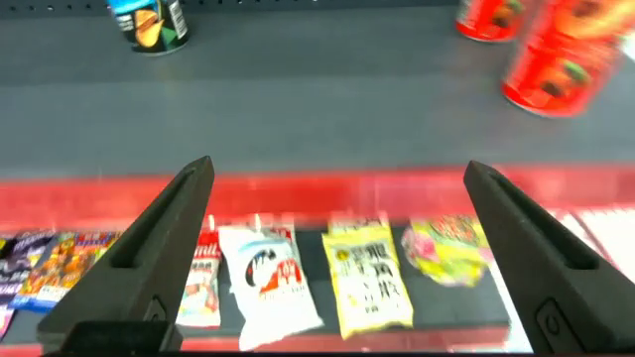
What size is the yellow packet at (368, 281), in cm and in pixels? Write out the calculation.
Physical span: about 17.7 cm
Endpoints: (359, 230), (378, 330)
Span in pixels = sqrt((378 - 359)^2 + (330 - 230)^2) = 102 px
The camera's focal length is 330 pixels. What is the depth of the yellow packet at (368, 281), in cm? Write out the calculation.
Distance from the camera = focal length * physical span / span in pixels = 330 * 17.7 / 102 = 57.3 cm
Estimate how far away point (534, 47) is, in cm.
25.6
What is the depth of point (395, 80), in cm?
30.3
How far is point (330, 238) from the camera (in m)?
0.611
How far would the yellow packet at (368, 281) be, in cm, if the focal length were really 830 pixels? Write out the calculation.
Distance from the camera = focal length * physical span / span in pixels = 830 * 17.7 / 102 = 144.0 cm
